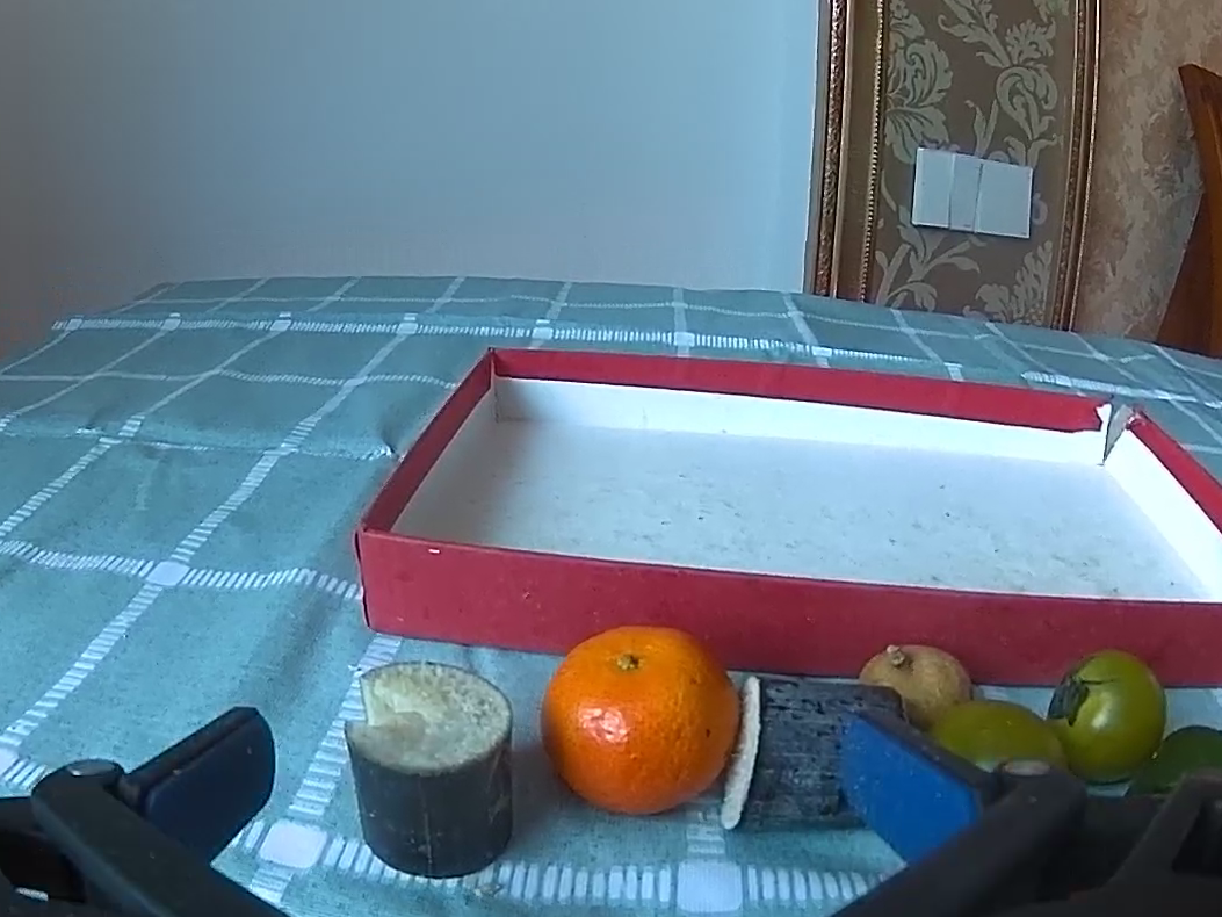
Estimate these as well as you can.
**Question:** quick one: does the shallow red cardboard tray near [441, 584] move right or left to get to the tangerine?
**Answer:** right

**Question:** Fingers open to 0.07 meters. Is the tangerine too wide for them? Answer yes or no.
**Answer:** no

